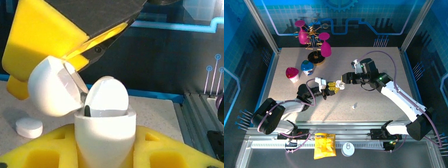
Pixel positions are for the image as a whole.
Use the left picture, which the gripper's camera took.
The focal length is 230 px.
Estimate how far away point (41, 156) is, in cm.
6.9
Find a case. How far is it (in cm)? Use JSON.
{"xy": [105, 142], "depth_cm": 6.9}
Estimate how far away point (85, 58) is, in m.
0.185
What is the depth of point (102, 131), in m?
0.069
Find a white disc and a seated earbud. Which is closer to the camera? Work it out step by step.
White disc: at (29, 127), depth ≈ 47.0 cm
Seated earbud: at (107, 95), depth ≈ 7.8 cm
Depths: 7.8 < 47.0
Answer: seated earbud
